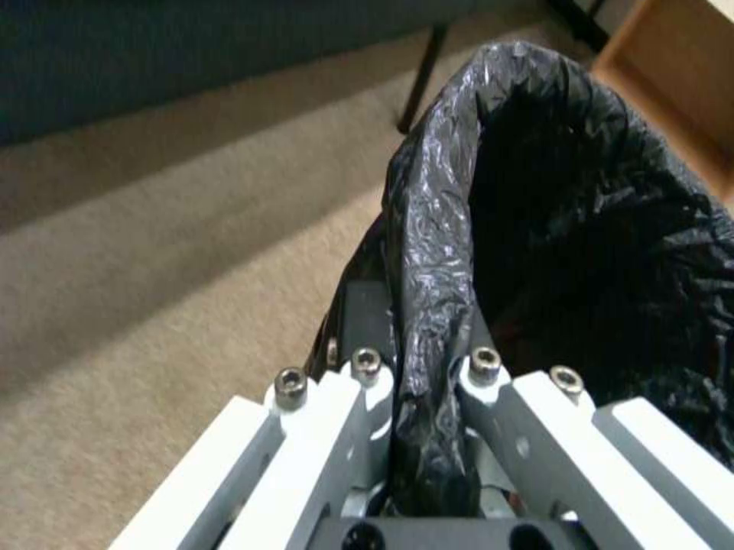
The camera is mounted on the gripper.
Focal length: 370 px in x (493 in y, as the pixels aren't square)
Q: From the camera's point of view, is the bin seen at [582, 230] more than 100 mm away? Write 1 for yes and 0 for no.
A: 1
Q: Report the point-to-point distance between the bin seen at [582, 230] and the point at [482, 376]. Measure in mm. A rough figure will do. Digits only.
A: 149
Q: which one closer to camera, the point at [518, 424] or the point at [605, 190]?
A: point at [518, 424]
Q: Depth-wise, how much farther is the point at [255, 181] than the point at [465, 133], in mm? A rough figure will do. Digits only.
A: 382
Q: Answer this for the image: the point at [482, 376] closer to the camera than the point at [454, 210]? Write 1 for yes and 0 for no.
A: 1
